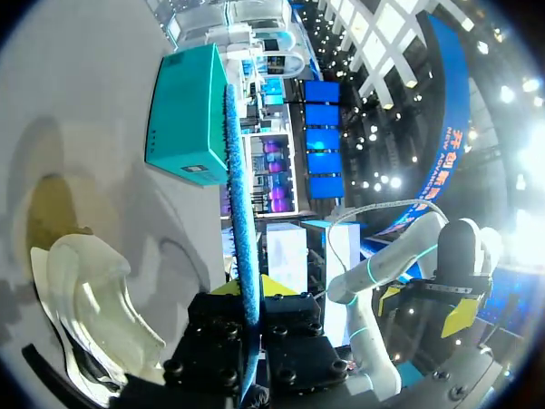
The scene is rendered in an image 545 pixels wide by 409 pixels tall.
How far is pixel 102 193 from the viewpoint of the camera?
19.6cm

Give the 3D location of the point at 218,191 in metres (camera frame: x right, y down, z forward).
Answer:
(-0.262, -0.062, 0.899)

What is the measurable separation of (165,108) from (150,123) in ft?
0.144

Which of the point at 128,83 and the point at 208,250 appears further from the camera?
the point at 208,250

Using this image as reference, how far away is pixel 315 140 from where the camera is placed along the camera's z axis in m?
6.751

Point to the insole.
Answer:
(240, 198)

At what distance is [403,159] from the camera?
4269 millimetres

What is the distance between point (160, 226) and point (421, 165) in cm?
527.5

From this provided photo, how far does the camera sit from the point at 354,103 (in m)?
5.747

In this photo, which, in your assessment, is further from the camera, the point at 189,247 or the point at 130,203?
the point at 189,247

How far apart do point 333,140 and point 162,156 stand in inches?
289.83

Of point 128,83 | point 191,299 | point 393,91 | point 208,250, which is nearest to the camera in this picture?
point 128,83

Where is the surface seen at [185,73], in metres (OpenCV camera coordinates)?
(-0.186, -0.288, 0.317)

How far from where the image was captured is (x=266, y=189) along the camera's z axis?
21.636 feet

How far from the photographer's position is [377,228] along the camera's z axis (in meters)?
5.362

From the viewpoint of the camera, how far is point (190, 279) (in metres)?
0.489

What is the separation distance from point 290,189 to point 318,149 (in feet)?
6.191

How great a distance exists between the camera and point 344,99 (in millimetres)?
6239
